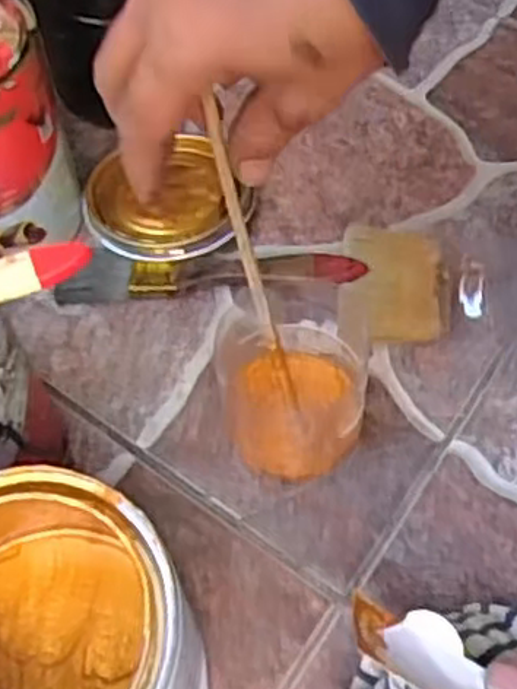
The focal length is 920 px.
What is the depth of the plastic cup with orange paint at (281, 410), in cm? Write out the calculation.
Endpoints: (292, 323), (292, 481)
Actual size ≈ 7.7 cm
Size in pixels = 481 − 323 = 158 px
Depth = focal length × actual size / size in pixels = 920 × 7.7 / 158 = 44.8 cm
